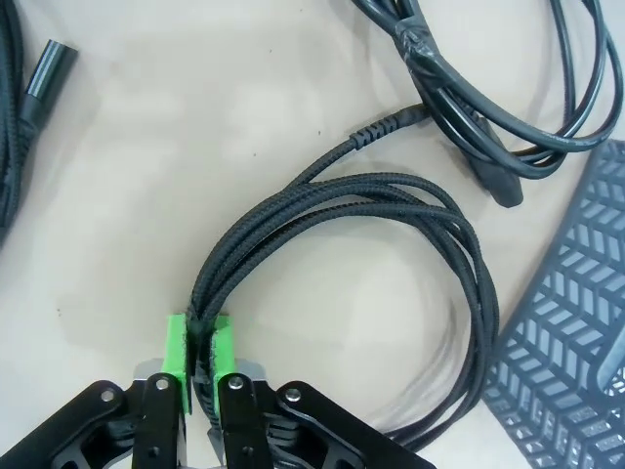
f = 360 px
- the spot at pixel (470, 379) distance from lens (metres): 0.149
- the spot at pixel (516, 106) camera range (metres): 0.116
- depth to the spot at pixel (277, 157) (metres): 0.138
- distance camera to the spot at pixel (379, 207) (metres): 0.128
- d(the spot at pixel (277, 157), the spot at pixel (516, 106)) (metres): 0.099
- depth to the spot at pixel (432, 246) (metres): 0.138
